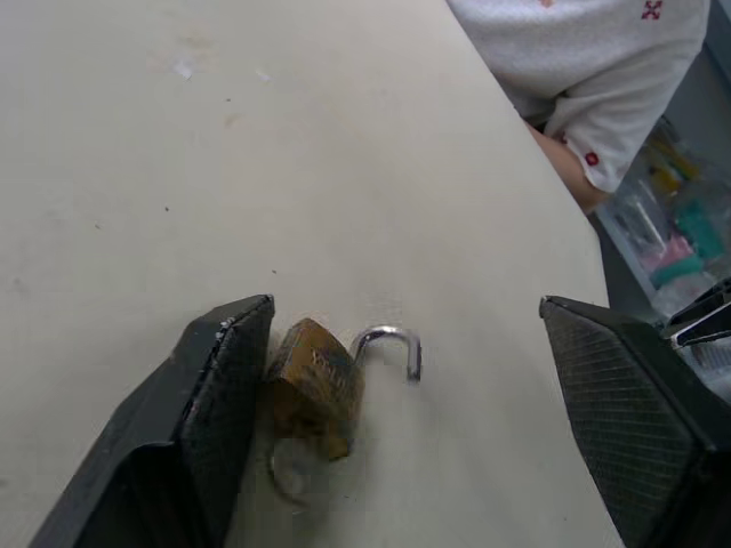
Seen from the camera, pixel (418, 452) lies at a depth of 11.8 cm.
From the viewpoint of this photo, pixel (629, 514) is 7.0 cm away.
As for pixel (607, 30) and pixel (683, 497), the farther away is pixel (607, 30).
